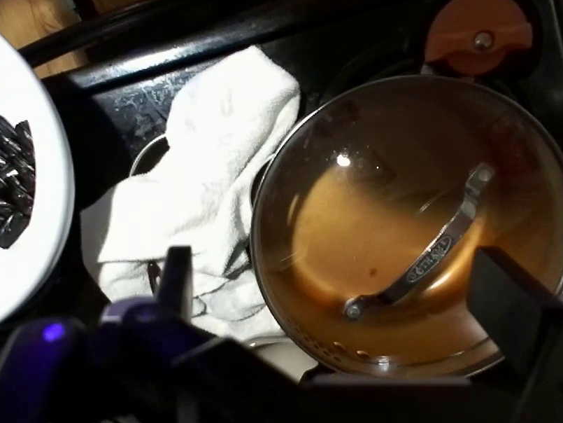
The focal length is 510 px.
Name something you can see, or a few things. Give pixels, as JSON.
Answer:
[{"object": "arched metal handle", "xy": [429, 255]}]

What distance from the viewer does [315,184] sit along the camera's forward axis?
46.1 cm

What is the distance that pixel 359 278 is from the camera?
1.570 ft

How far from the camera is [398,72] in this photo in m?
0.503

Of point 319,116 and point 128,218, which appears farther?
point 128,218

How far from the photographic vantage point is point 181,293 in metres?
0.127

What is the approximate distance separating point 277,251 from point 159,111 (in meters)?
0.183

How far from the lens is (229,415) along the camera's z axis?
8.4cm

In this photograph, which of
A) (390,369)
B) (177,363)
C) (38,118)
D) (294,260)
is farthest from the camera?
(294,260)

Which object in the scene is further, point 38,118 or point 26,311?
point 26,311

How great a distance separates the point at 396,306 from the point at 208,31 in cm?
31.3

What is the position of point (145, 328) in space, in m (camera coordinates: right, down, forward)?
(-0.029, 0.025, 0.109)

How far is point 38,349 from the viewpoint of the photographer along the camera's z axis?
0.098 meters

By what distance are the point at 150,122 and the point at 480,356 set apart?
0.352 meters

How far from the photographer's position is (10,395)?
3.40 inches

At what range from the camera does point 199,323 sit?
0.514m

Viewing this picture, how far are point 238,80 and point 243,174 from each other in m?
0.089

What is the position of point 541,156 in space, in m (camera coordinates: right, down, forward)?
(0.181, -0.039, 0.378)
